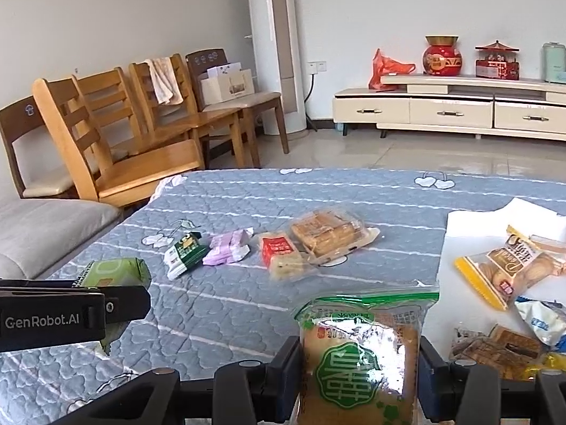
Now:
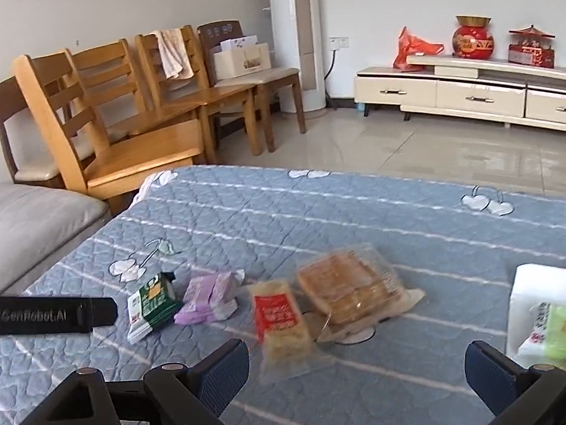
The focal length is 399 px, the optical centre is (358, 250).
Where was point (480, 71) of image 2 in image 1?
[450, 87]
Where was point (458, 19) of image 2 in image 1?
[428, 39]
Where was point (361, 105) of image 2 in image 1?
[340, 125]
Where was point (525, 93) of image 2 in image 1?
[493, 105]
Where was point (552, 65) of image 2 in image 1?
[517, 76]
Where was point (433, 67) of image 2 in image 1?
[406, 86]
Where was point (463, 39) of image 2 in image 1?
[432, 58]
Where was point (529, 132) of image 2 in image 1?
[499, 141]
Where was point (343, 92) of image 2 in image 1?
[323, 114]
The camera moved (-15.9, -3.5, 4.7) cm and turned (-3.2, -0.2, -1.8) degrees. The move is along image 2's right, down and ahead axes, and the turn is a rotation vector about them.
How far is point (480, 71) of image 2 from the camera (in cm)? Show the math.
Match in image 1: (450, 87)
Lens distortion: too large to triangulate
Estimated depth ≈ 236.4 cm
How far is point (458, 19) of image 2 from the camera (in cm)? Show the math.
Match in image 1: (428, 39)
Lens distortion: too large to triangulate
Estimated depth ≈ 227.2 cm
